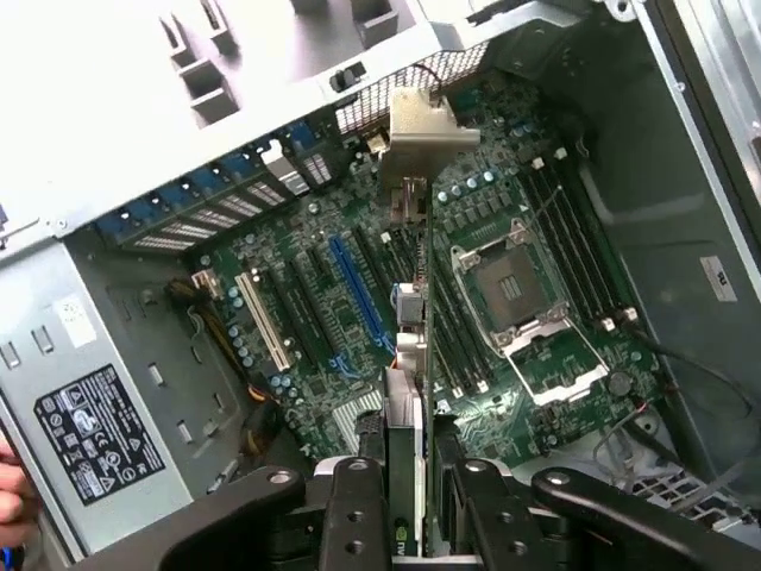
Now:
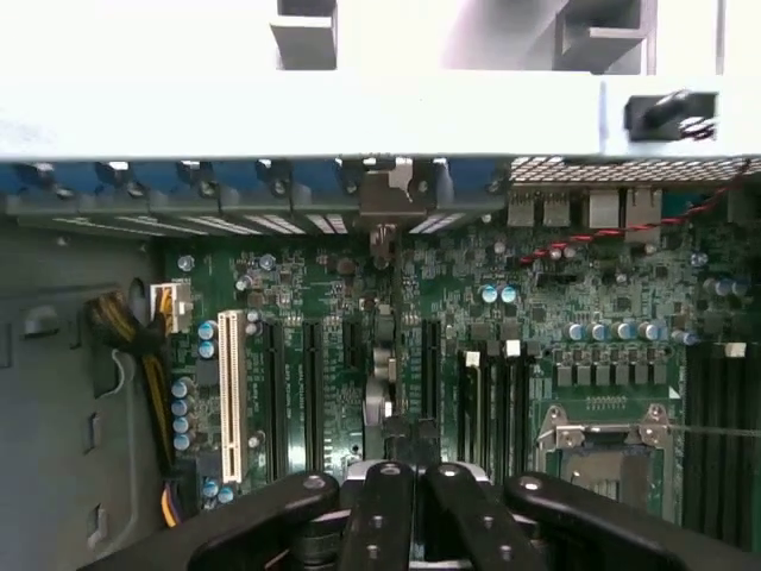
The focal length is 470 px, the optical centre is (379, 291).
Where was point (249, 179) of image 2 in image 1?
[210, 180]
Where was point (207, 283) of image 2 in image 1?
[222, 266]
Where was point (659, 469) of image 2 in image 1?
[535, 256]
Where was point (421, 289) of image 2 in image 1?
[344, 214]
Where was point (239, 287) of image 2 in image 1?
[240, 259]
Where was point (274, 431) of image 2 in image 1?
[297, 335]
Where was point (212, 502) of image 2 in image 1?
[279, 388]
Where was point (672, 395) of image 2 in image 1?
[523, 209]
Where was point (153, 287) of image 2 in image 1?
[193, 276]
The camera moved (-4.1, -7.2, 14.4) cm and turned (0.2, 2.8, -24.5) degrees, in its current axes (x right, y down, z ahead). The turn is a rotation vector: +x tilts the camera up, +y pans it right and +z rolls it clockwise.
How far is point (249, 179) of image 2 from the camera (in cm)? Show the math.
Match in image 1: (210, 180)
Lens distortion: small
Without the rotation = (210, 180) rotated by (-0.2, -2.8, 24.5) degrees = (247, 114)
Disparity in y = 114 − 179 = -65 px
Pixels from centre = 114 − 291 = -177 px
Depth = (focal length × move down − pixels from centre × move ahead) ÷ disparity = (470 × (-7.2) − (-177) × 14.4) ÷ (-65) = (-3384 − (-2548.8)) ÷ (-65) = -835.2 ÷ (-65) = 12.8 cm
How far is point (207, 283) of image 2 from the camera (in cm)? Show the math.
Match in image 1: (222, 266)
Lens distortion: small
Without the rotation = (222, 266) rotated by (-0.2, -2.8, 24.5) degrees = (222, 198)
Disparity in y = 198 − 283 = -85 px
Pixels from centre = 198 − 291 = -93 px
Depth = (focal length × move down − pixels from centre × move ahead) ÷ disparity = (470 × (-7.2) − (-93) × 14.4) ÷ (-85) = (-3384 − (-1339.2)) ÷ (-85) = -2044.8 ÷ (-85) = 24.1 cm
